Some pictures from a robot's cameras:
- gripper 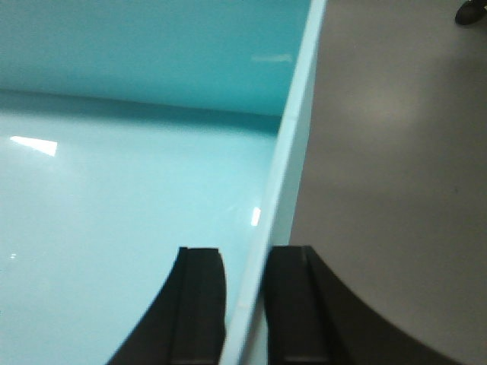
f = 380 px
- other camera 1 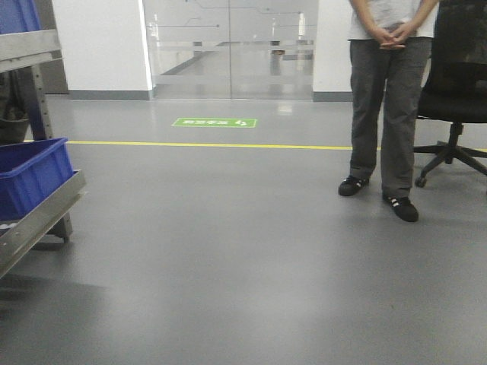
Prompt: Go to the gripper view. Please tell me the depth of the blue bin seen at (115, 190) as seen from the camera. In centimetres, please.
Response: 22.1 centimetres

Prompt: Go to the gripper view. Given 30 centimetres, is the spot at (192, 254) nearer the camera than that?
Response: Yes

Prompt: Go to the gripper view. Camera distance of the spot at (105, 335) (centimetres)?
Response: 20.5 centimetres

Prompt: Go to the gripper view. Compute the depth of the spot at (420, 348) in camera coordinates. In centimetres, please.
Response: 6.9 centimetres

